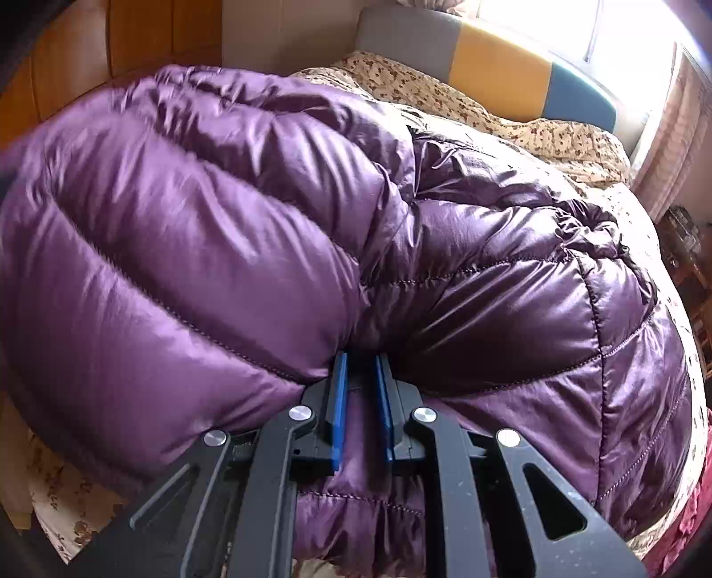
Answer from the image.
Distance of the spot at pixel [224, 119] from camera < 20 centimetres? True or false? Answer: True
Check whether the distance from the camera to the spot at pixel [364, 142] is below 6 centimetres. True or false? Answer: False
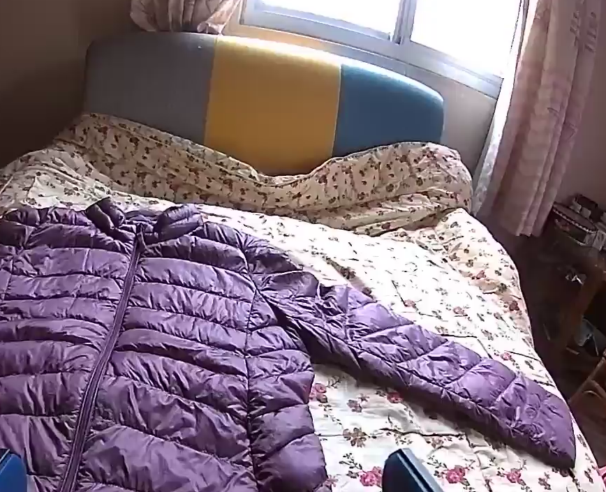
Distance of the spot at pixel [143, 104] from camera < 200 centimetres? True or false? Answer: True
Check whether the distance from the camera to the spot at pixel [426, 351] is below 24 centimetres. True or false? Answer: False
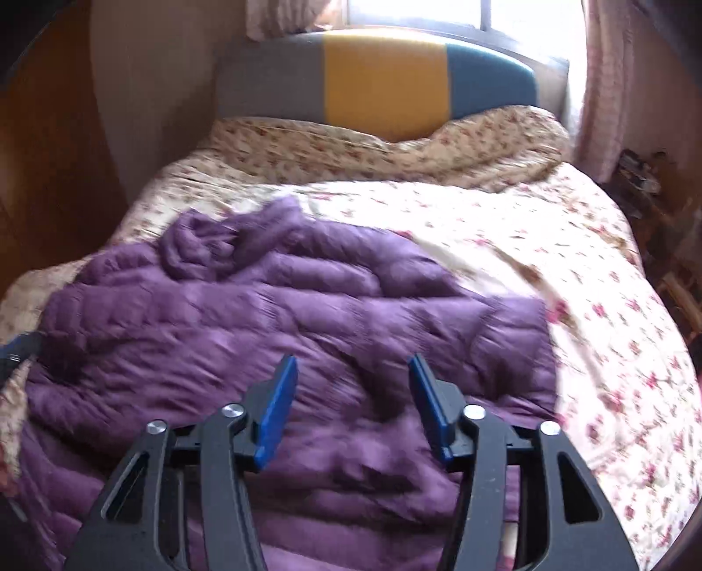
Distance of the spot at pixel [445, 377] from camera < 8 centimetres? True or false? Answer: False
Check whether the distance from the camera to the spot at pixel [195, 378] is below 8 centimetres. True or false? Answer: False
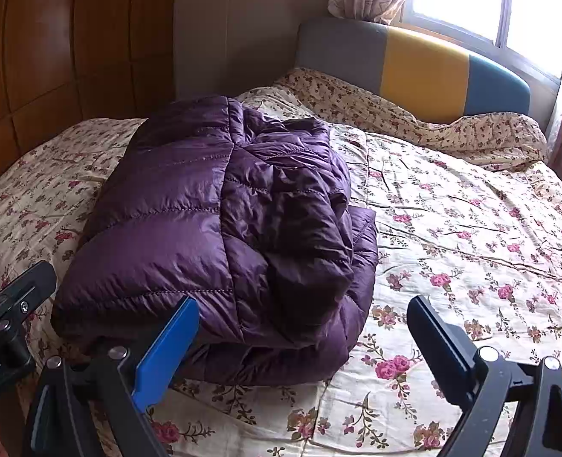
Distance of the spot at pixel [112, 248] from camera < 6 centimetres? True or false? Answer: False
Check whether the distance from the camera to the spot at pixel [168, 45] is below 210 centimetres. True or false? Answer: True
